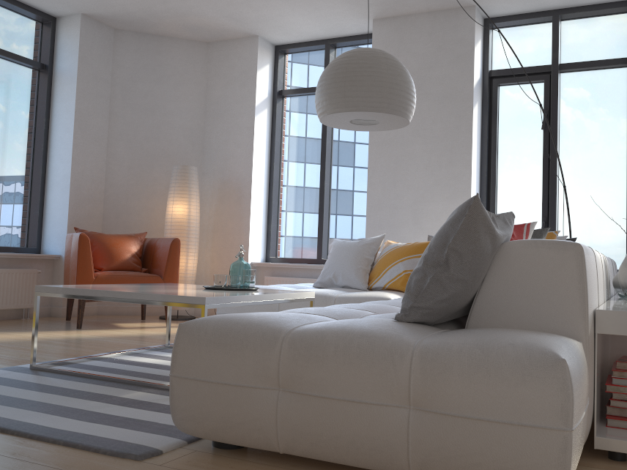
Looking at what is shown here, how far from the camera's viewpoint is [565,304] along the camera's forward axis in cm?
208

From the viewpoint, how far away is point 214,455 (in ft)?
6.80

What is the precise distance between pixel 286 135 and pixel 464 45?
7.28 ft

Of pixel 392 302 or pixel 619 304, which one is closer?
pixel 619 304

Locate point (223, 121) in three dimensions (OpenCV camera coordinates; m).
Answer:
(-0.97, -1.22, 6.99)

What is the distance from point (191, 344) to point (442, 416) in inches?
33.1

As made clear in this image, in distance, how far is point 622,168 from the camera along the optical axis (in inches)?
221

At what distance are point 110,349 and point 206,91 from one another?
3.65 meters

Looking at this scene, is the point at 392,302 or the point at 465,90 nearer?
the point at 392,302

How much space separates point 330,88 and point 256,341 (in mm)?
2003

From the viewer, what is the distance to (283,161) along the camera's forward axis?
7169 millimetres

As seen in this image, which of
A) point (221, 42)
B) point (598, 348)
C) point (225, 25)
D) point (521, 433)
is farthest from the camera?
point (221, 42)

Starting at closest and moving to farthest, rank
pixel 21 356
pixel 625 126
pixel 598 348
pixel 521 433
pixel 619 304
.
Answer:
pixel 521 433, pixel 598 348, pixel 619 304, pixel 21 356, pixel 625 126

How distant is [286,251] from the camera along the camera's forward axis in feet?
23.2

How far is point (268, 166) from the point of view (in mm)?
7073

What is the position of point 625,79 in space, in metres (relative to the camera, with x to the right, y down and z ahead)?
(2.74, -1.37, 5.63)

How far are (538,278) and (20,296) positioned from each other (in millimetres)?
5129

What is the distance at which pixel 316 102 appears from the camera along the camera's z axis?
12.5 feet

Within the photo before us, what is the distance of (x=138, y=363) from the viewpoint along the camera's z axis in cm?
371

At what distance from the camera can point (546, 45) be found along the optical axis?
5.95 metres

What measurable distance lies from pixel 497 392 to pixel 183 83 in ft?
19.9

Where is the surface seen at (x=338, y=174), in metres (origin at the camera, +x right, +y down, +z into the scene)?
(0.26, -0.64, 6.85)

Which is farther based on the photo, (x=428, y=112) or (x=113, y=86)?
(x=113, y=86)
